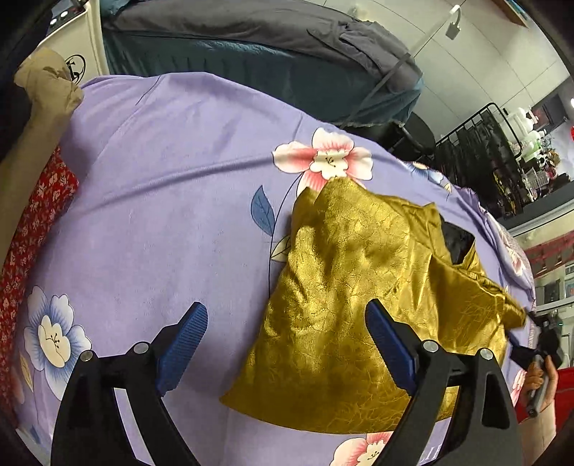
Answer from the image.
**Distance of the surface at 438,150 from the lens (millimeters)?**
about 1063 millimeters

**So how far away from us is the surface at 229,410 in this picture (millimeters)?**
about 171 millimeters

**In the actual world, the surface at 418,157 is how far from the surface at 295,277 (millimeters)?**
about 1222 millimeters

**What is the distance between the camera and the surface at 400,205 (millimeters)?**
about 275 millimeters

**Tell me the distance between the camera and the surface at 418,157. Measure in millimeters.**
about 1012 millimeters

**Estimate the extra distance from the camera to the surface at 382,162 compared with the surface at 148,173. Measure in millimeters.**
about 120 millimeters

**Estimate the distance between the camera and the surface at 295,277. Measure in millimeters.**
about 164 millimeters

